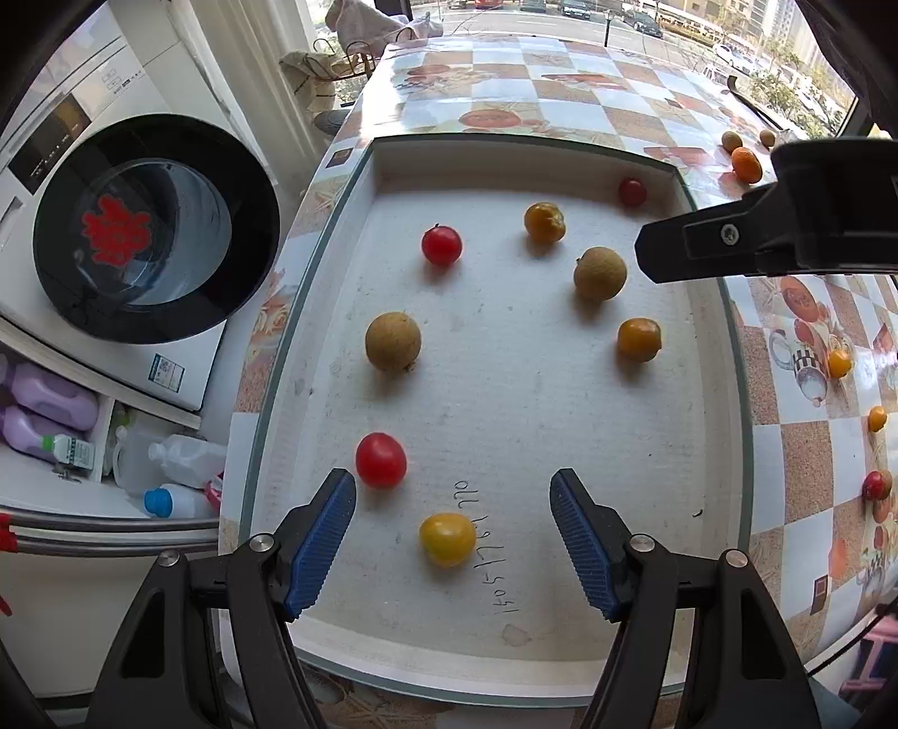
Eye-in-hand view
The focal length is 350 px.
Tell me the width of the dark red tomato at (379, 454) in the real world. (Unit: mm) 20 mm
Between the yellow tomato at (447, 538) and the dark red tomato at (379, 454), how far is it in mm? 42 mm
